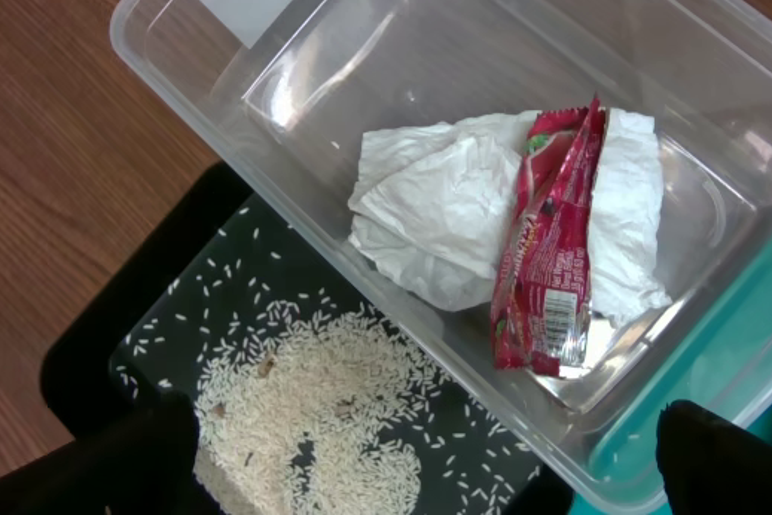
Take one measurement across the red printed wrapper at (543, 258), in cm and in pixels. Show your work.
Physical size ~ 13.0 cm
Endpoints: (534, 371), (557, 111)
Size in the image = sqrt((557 - 534)**2 + (371 - 111)**2) = 261 px
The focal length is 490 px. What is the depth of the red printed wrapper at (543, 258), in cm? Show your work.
Depth = focal length * physical size / size in the image = 490 * 13.0 / 261 = 24.4 cm
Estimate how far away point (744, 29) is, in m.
0.19
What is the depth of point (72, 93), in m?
0.34
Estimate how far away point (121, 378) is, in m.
0.32
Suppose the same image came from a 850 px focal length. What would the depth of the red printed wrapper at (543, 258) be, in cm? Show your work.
Depth = focal length * physical size / size in the image = 850 * 13.0 / 261 = 42.3 cm
